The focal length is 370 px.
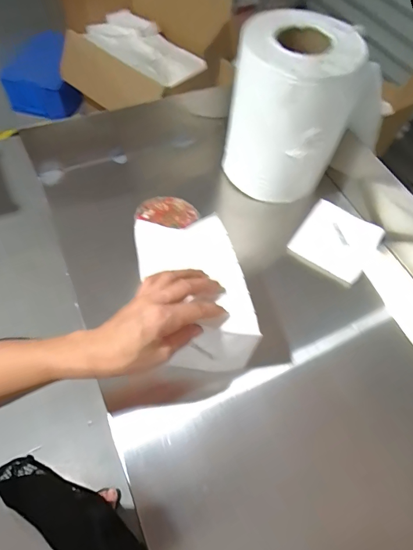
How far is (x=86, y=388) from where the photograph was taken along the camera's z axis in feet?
3.983

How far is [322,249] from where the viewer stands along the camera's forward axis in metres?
0.604

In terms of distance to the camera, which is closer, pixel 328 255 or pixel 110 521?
pixel 110 521

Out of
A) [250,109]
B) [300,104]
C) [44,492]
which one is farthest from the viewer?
[250,109]

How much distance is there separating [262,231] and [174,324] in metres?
0.507

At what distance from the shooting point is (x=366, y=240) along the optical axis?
2.004ft

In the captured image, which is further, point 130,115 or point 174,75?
point 174,75

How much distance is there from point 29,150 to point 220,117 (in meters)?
0.368

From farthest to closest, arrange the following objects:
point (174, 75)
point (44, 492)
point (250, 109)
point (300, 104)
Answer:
point (174, 75)
point (250, 109)
point (300, 104)
point (44, 492)

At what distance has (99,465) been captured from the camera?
1.233 m

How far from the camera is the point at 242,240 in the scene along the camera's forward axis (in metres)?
0.836

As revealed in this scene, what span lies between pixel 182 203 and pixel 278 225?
0.332 m

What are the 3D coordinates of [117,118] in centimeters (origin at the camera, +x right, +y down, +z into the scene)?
(-15.7, -27.7, 65.1)

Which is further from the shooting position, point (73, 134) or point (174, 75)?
point (174, 75)

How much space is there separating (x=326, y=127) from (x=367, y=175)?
0.151 metres

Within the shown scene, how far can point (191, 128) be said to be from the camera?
741mm

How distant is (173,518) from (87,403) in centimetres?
54.3

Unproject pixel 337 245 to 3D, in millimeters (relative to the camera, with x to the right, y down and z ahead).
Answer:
(215, -48, 607)

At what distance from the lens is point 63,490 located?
0.408 metres

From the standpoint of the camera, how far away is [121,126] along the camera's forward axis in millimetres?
669

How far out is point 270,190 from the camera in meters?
0.647

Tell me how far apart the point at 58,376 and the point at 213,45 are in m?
1.349

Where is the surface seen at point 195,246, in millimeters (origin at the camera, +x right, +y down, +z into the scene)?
(-14, -36, 461)
